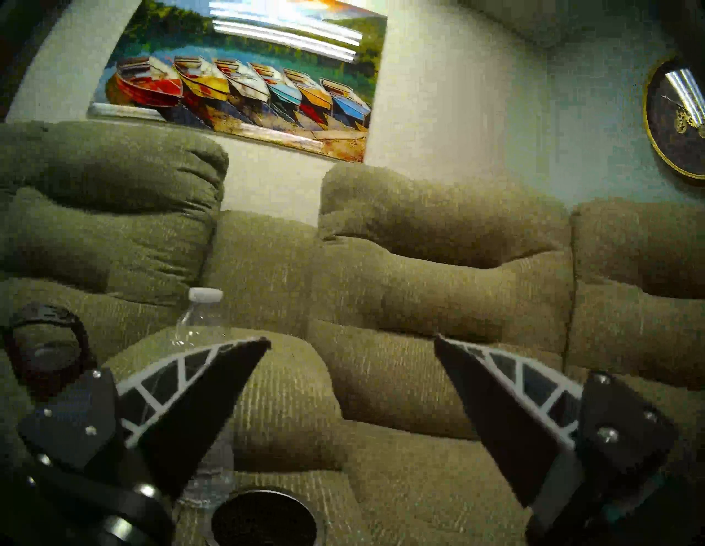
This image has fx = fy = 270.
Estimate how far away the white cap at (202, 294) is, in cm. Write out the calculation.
Physical span ≈ 2.8 cm
Opposite edges: (188, 294), (222, 296)
Apparent span = √((222 − 188)² + (296 − 294)²) = 34 px
Distance = focal length × physical span ÷ apparent span = 270 × 2.8 ÷ 34 = 22.2 cm
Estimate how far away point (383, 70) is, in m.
1.14
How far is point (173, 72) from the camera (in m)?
0.91
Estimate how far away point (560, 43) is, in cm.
127.2
